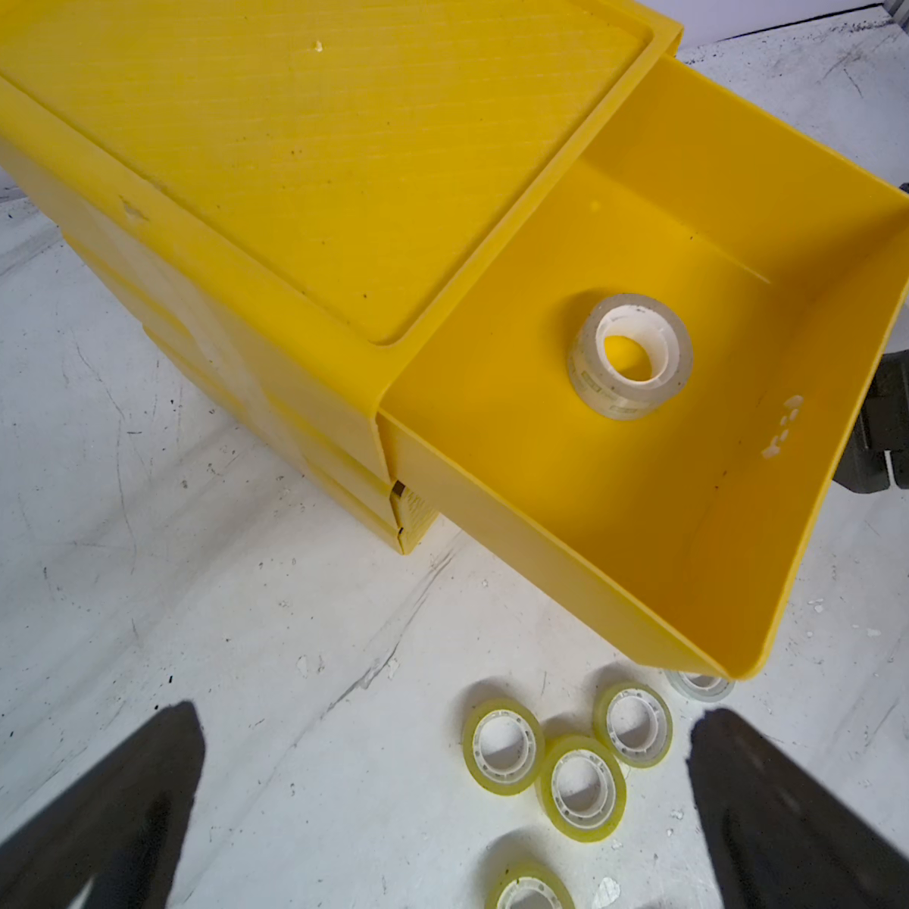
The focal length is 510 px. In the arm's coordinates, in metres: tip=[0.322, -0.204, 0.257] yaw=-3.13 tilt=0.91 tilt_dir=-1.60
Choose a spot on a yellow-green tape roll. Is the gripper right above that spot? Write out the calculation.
Yellow-green tape roll: at (501, 740)
Spot straight below the gripper: (435, 713)
Error right in the image ≈ 0.040 m
Error up in the image ≈ -0.014 m
Image right, in the arm's axes = (cos(yaw), sin(yaw)) = (cos(-3.13), sin(-3.13)) = (-1.000, -0.012)
Image up, in the arm's axes = (-sin(yaw), cos(yaw)) = (0.012, -1.000)
Move = error right * image right + error up * image up = 0.040 * (-1.000, -0.012) + (-0.014) * (0.012, -1.000) = (-0.040, 0.014) m
Goal = tip + move = (0.322, -0.204) + (-0.040, 0.014) = (0.282, -0.190) m
Distance to move = sqrt((-0.040)^2 + 0.014^2) = 0.042 m
Lined up (within 0.02 m)? 0.042 >= 0.02, so no
